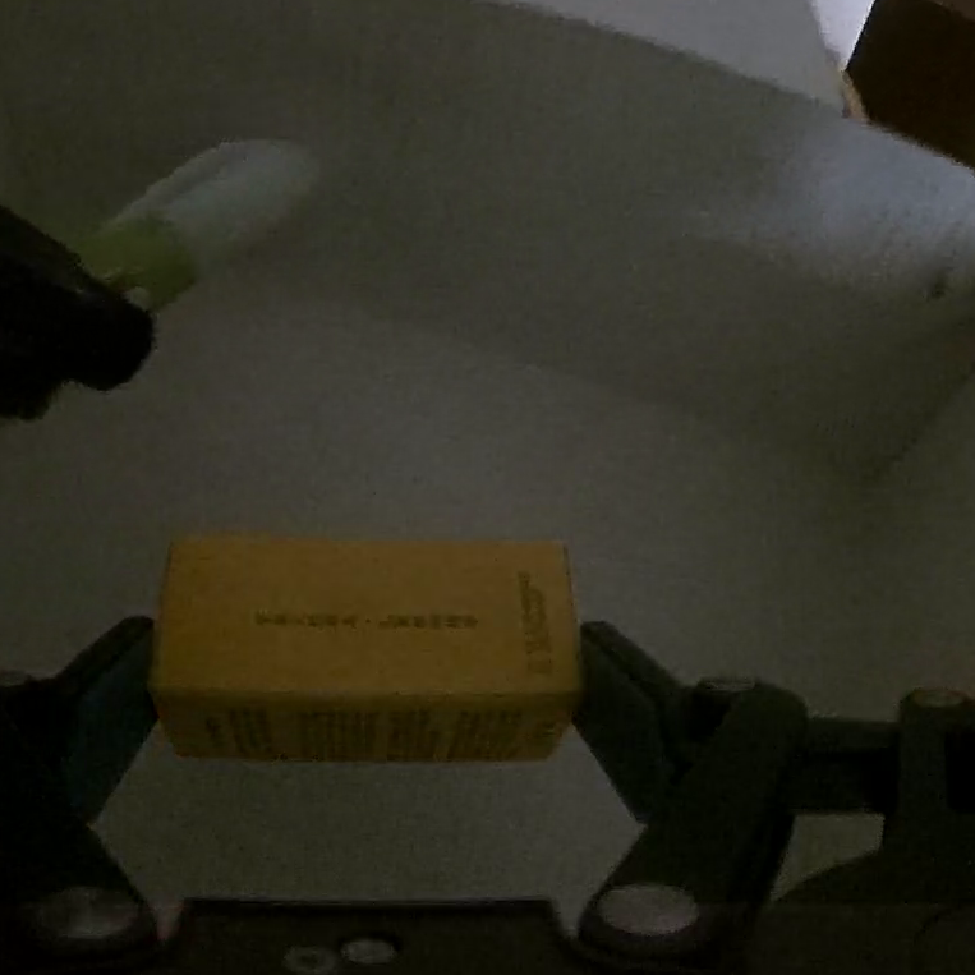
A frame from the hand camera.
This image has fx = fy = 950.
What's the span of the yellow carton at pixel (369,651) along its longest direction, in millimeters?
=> It measures roughly 62 millimeters.
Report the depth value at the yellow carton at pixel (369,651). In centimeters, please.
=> I'd estimate 13.3 centimeters.
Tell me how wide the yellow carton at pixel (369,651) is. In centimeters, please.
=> Just about 3.5 centimeters.
